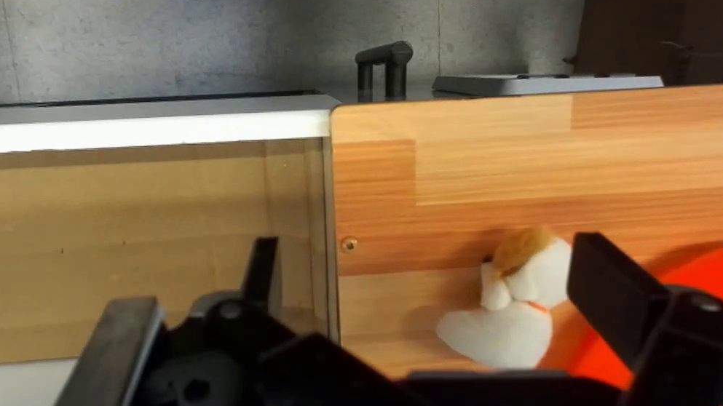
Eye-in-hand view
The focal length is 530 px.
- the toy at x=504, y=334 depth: 23.9 cm
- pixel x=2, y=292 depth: 33.1 cm
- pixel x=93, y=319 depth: 34.5 cm
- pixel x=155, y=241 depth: 33.3 cm
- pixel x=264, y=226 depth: 33.8 cm
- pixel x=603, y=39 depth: 68.5 cm
